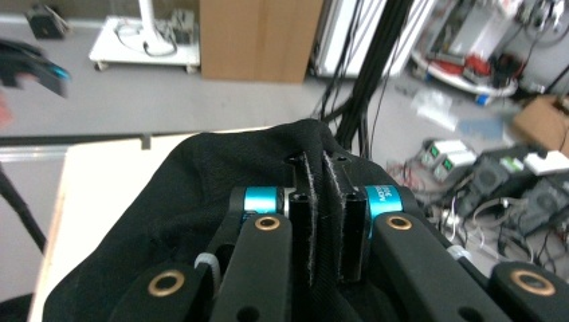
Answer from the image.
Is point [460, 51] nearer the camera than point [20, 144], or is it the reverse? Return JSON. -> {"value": "point [20, 144]"}
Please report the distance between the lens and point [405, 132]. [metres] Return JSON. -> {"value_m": 2.10}
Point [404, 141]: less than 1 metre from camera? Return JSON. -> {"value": false}
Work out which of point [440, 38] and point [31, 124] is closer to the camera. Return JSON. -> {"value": "point [31, 124]"}
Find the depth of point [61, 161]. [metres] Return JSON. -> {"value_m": 1.35}
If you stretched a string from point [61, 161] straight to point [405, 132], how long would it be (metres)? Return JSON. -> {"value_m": 2.07}
